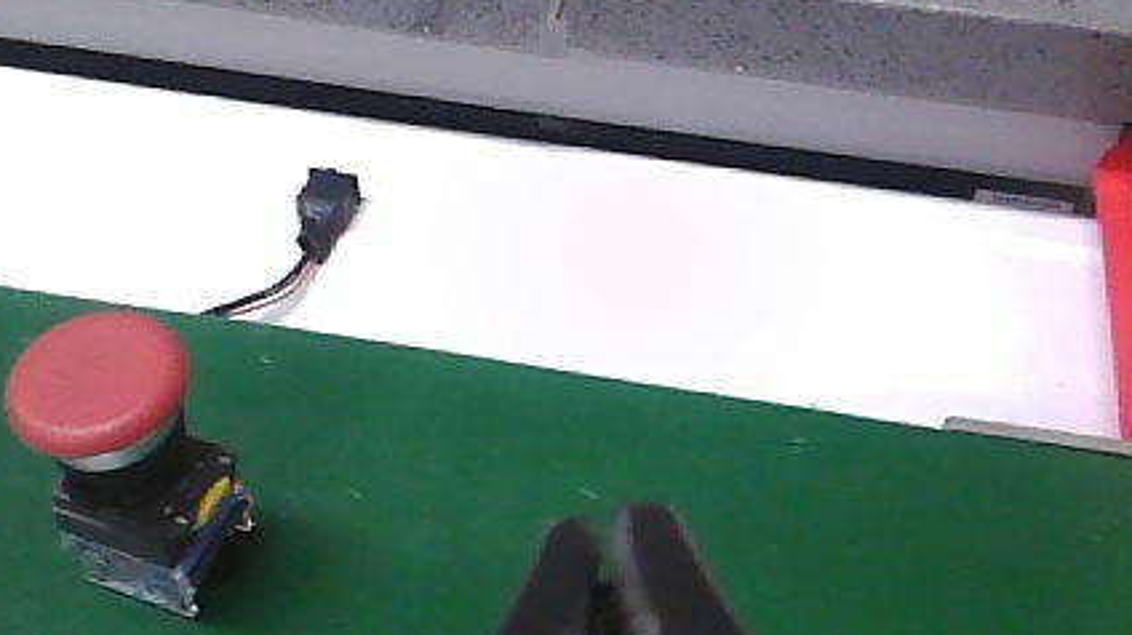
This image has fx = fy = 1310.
[request] To drag the red button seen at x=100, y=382 across to the small black connector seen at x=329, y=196, does it go up or down in the image?
A. down
B. up
[reply] B.
[request] So the gripper opens to 2 centimeters. Is the red button too wide for it?
A. No
B. Yes
[reply] B.
[request] To reach where the red button sits, must the small black connector move closer to the camera or farther from the camera?
A. closer
B. farther
[reply] A.
